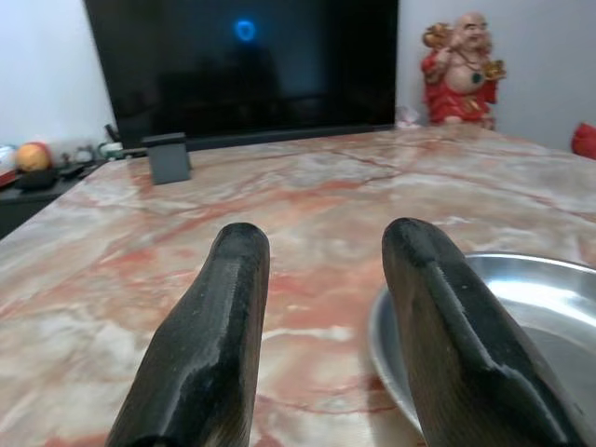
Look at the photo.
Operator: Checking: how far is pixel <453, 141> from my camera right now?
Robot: Roughly 0.773 m.
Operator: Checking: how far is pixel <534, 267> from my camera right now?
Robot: Roughly 0.280 m.
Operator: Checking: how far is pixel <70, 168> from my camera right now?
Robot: Roughly 1.358 m.
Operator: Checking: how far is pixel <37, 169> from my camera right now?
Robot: Roughly 1.385 m.
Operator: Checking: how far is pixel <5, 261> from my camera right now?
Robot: Roughly 0.428 m.
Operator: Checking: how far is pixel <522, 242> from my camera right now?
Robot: Roughly 0.370 m.
